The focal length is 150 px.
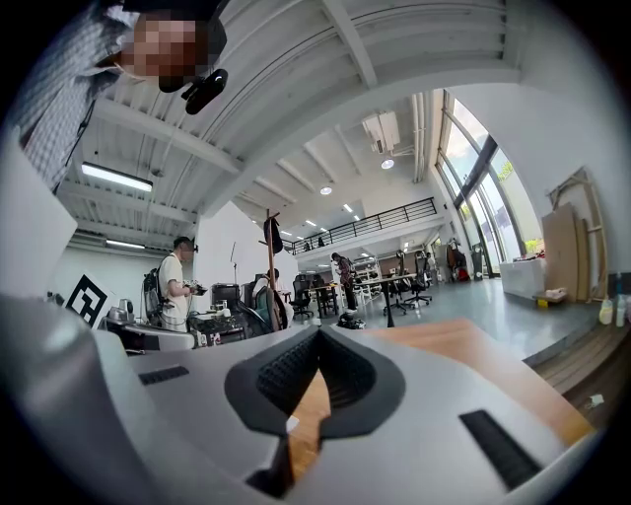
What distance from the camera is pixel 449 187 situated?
11.717 feet

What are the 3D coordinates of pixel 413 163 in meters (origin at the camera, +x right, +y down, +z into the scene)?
(3.684, -3.476, 4.661)

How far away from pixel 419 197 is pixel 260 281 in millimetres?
5943

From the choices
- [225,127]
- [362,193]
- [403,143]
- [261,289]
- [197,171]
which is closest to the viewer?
[261,289]

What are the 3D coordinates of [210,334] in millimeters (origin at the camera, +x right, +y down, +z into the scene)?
(-1081, 822, 1182)

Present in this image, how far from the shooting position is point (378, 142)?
3.74m

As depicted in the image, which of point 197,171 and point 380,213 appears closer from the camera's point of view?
point 197,171

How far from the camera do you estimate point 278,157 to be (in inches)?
64.32

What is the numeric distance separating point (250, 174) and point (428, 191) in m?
5.94

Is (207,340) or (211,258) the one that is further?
(211,258)

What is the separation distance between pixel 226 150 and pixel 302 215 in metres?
4.55

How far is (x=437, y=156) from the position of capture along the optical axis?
139.15 inches

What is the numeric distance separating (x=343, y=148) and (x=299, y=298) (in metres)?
4.77

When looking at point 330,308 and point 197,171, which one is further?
point 330,308

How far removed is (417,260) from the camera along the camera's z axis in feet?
8.49

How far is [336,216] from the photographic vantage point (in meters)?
6.32

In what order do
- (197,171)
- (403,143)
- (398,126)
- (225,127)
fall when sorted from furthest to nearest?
(403,143), (398,126), (197,171), (225,127)

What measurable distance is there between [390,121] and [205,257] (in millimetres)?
5769

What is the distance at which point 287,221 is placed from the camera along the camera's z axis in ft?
20.08

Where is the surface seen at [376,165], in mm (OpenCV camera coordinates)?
(2198, -3346, 4979)

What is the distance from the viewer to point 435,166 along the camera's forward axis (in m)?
3.91

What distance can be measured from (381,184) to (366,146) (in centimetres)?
168.8

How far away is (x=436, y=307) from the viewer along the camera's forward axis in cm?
211.4
